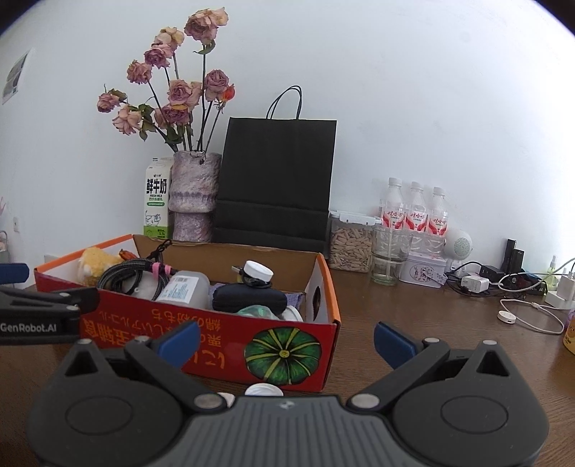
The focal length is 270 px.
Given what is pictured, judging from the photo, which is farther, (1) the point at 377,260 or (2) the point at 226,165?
(2) the point at 226,165

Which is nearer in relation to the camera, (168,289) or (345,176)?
(168,289)

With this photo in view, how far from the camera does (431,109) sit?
0.57 meters

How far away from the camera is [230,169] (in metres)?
0.58

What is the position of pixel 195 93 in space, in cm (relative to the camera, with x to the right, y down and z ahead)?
(-20.1, -35.9, 46.9)

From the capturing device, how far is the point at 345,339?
30.8cm

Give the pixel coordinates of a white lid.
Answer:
[264,390]

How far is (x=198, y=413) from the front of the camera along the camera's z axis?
0.05 meters

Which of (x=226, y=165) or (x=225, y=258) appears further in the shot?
(x=226, y=165)

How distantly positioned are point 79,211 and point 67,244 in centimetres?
17.9

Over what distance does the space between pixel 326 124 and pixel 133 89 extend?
68.7 cm

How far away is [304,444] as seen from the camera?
4.2 centimetres

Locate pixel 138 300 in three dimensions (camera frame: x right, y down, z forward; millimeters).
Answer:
(-122, 33, 192)

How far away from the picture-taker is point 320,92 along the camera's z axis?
1.976 ft

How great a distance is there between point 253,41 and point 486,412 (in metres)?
0.87

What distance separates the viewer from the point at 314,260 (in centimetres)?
41.5

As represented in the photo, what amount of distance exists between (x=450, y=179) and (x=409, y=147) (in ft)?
0.47

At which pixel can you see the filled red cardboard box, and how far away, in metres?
(216,334), 0.197 metres

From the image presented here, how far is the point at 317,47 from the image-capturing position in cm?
56.7
